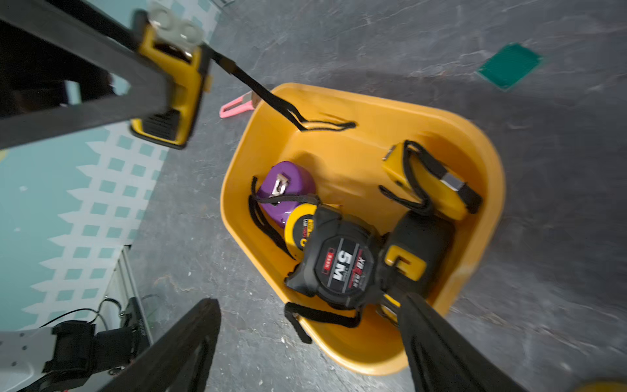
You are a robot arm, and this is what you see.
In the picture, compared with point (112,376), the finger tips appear higher.
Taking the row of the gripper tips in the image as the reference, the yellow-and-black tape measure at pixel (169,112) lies above it.
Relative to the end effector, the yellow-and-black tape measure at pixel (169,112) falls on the left.
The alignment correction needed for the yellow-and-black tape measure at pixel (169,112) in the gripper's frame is 7.8 centimeters to the left and 6.9 centimeters up.
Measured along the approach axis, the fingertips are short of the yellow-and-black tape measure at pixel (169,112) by 6.3 centimeters.
